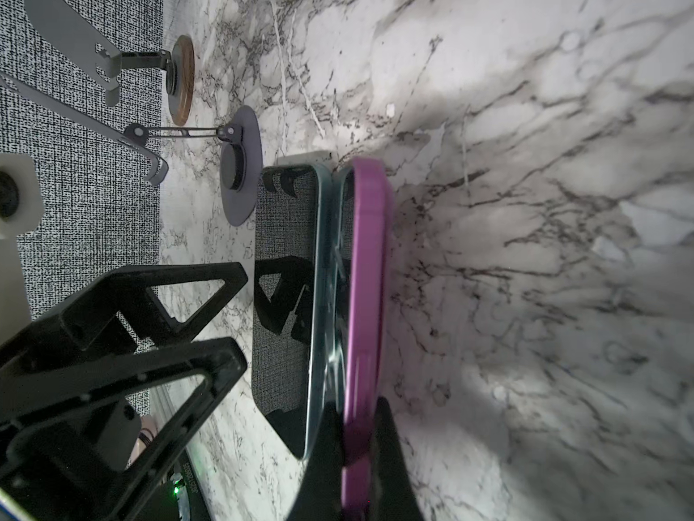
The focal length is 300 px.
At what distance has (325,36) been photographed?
14.8 cm

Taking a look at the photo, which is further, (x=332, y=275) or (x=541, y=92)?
(x=332, y=275)

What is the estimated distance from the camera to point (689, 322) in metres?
0.061

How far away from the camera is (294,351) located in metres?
0.162

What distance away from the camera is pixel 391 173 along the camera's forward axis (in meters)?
0.118

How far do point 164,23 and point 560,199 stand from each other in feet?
1.895

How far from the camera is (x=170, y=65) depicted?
13.65 inches

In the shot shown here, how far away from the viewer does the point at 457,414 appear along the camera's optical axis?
10.1cm

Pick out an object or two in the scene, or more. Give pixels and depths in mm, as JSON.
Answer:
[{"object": "pink-cased phone", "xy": [365, 278], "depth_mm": 70}]

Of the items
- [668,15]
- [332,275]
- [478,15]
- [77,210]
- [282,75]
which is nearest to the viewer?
[668,15]

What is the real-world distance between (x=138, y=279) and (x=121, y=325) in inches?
1.22

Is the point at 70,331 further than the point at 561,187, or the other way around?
the point at 70,331

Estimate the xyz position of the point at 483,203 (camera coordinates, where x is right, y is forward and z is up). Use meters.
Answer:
(0.042, 0.091, 0.017)

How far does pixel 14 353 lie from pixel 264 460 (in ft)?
0.497

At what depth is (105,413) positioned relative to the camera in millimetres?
146

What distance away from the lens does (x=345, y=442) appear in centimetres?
7.7

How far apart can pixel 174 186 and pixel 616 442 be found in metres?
0.467

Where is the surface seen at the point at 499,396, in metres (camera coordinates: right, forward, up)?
(0.045, 0.091, -0.038)
